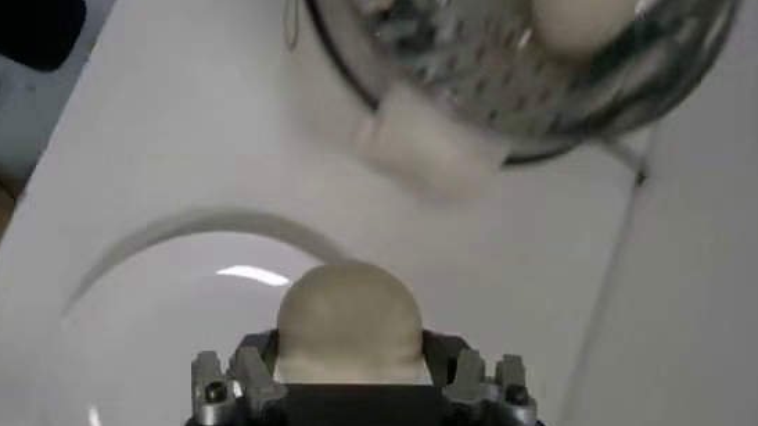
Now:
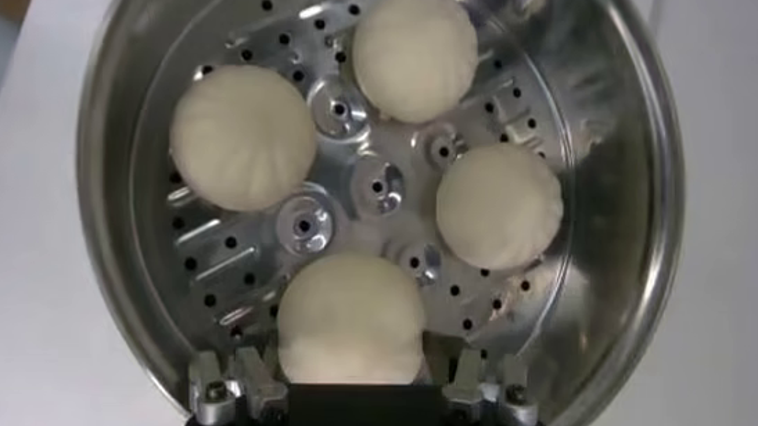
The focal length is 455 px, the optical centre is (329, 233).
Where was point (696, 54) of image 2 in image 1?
out of view
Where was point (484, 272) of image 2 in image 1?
[566, 58]
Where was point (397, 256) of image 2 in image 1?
[501, 26]
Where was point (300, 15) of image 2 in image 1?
out of view
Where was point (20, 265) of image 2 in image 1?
[163, 47]
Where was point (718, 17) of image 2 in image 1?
out of view
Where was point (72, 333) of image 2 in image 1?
[198, 111]
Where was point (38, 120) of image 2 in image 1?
out of view
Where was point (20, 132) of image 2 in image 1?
out of view
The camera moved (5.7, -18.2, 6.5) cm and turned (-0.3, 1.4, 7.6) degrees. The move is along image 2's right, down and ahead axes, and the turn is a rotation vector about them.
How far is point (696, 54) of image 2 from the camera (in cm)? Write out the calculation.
Match in image 1: out of view, so can't triangulate
Estimated depth ≈ 44.9 cm
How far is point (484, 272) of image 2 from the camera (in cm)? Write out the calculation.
Match in image 1: (566, 58)
Lens distortion: small
Without the rotation = (566, 58) rotated by (0.3, -1.4, -7.6) degrees = (528, 29)
Disparity in y = 29 - 272 = -243 px
Pixels from centre = 29 - 233 = -204 px
Depth = (focal length · move down - pixels from centre · move ahead) / disparity = (455 · (-18.2) - (-204) · 6.5) / (-243) = (-8281 - (-1326)) / (-243) = -6955 / (-243) = 28.6 cm
